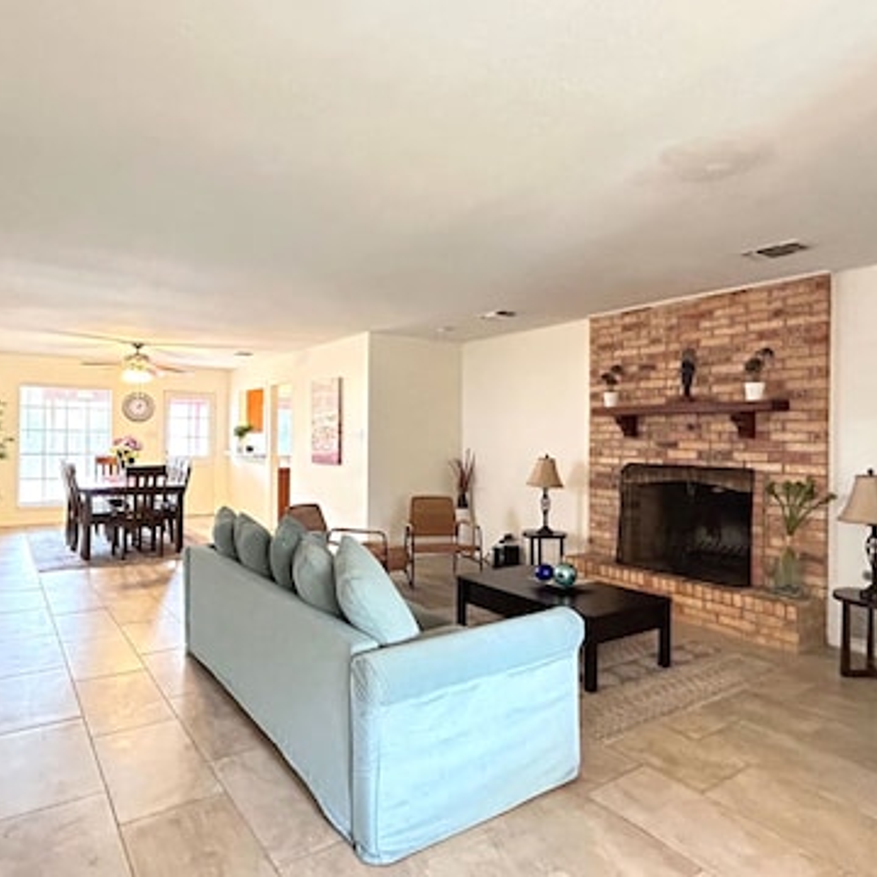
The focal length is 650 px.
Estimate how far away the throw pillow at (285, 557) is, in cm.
298.8
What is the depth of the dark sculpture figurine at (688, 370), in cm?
497.7
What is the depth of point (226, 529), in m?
3.65
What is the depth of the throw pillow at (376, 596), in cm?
225.8
